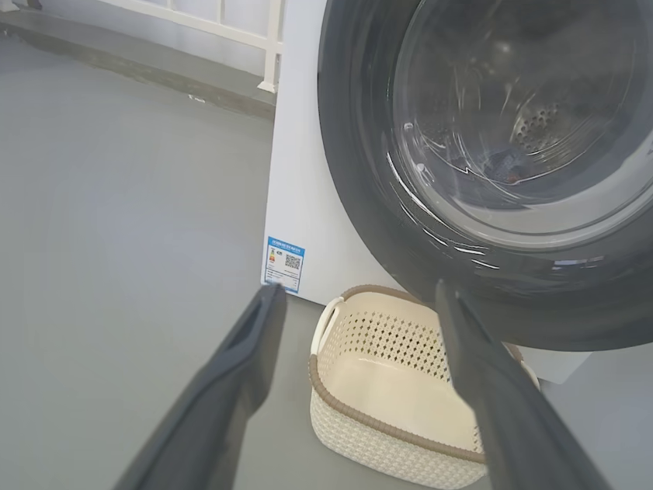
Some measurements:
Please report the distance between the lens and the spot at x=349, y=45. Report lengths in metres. 0.397 m
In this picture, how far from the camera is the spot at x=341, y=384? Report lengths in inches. 23.0 in
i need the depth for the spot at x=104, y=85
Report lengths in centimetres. 113.7 cm
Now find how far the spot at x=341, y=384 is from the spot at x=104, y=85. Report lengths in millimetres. 1094 mm
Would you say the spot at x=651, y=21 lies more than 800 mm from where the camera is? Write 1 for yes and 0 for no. 0
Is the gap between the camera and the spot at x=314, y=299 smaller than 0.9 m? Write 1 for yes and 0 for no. 1
